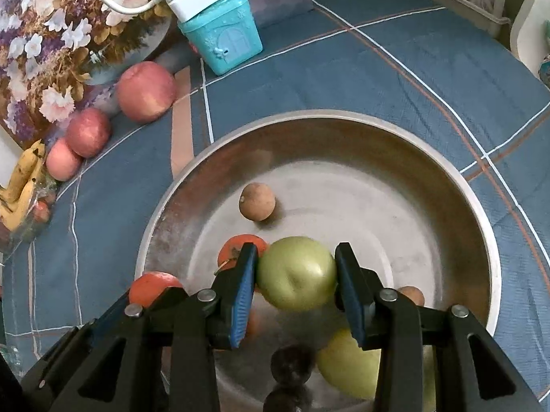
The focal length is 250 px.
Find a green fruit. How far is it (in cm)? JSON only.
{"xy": [296, 270], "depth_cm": 9.4}
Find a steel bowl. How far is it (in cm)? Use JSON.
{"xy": [351, 177], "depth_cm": 16.6}
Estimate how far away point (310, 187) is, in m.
0.172
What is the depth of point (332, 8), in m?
0.287
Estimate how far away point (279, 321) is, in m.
0.139
